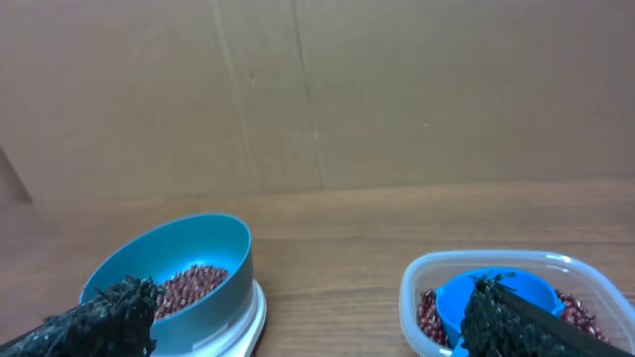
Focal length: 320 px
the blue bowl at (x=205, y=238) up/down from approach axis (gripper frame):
down 16.6 centimetres
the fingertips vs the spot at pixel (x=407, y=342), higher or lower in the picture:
higher
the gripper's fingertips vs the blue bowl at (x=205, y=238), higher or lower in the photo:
lower
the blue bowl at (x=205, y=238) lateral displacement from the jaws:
left 13.8 centimetres
